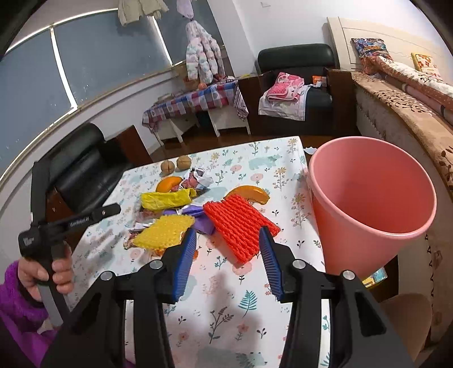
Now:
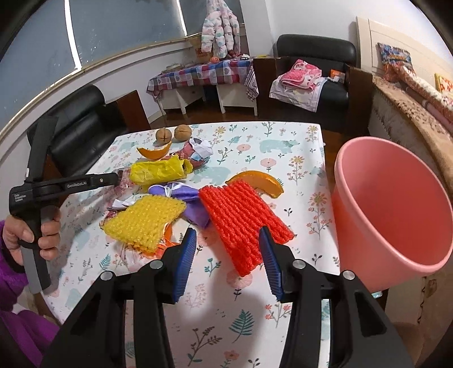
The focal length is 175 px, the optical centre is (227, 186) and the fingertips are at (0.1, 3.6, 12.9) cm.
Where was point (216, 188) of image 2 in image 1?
[215, 203]
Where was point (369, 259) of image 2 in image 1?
[349, 240]
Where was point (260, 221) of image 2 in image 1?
[252, 222]
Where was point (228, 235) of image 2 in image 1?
[228, 235]
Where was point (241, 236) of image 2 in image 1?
[238, 234]
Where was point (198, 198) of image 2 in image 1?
[203, 212]
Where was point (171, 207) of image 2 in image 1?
[183, 221]
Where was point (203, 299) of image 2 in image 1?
[216, 287]
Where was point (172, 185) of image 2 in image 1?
[181, 207]
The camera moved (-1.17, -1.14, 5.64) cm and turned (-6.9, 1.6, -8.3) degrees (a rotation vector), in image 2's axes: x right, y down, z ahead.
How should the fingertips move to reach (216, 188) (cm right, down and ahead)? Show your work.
In image 1: (215, 203)
Lens distortion: small
Without the rotation = (215, 203) rotated by (6.9, -1.6, 8.3) degrees = (209, 180)
Disparity in y = 180 - 188 = -8 px, too small to triangulate
Depth ≈ 18.4 cm
Right of the camera = (x - centre x) · depth / focal length = (216 - 227) · 18.4 / 175 = -1.2 cm
Down from the camera = (y - centre y) · depth / focal length = (188 - 186) · 18.4 / 175 = 0.2 cm
From the fingertips = (right, down, depth) - fingertips = (-1.2, 0.2, 18.4) - (0.1, 3.6, 12.9) = (-1.3, -3.4, 5.5) cm
If I closed now, would that point be between the fingertips? no
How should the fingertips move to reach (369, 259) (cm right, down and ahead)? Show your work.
In image 1: (349, 240)
Lens distortion: too large to triangulate
Depth ≈ 11.5 cm
Right of the camera ≈ 13.7 cm
Down from the camera ≈ 7.0 cm
From the fingertips = (right, down, depth) - fingertips = (13.7, 7.0, 11.5) - (0.1, 3.6, 12.9) = (13.6, 3.4, -1.4) cm
If I closed now, would that point be between the fingertips? no
